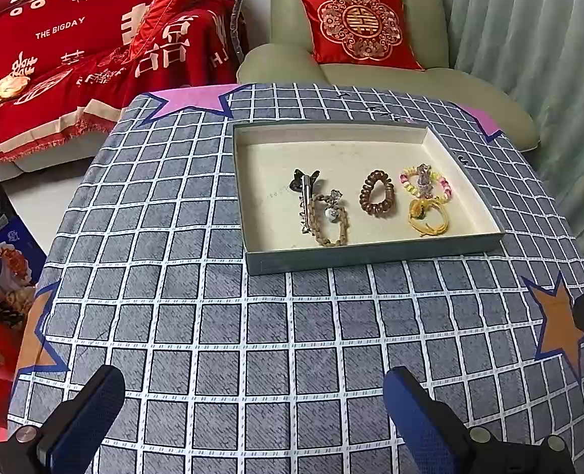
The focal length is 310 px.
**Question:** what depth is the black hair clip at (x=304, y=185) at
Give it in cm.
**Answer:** 32.9 cm from the camera.

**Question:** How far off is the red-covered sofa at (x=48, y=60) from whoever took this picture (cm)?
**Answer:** 104.5 cm from the camera.

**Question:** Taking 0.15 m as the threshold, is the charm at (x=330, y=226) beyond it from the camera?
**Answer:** Yes.

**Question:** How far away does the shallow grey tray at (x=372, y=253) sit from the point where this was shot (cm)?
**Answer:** Estimated at 28.2 cm.

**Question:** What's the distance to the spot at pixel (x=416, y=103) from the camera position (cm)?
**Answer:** Estimated at 55.5 cm.

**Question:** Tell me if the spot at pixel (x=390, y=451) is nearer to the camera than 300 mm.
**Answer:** Yes.

